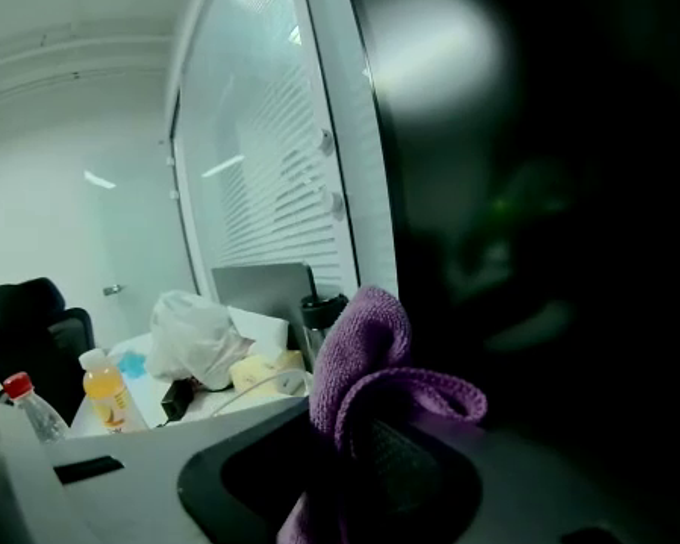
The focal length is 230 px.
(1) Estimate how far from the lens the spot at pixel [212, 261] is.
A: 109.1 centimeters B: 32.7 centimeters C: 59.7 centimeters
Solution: A
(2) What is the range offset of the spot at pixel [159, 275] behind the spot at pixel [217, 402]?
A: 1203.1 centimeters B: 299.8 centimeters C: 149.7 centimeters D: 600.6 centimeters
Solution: C
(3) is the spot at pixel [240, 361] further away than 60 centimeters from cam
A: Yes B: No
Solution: B
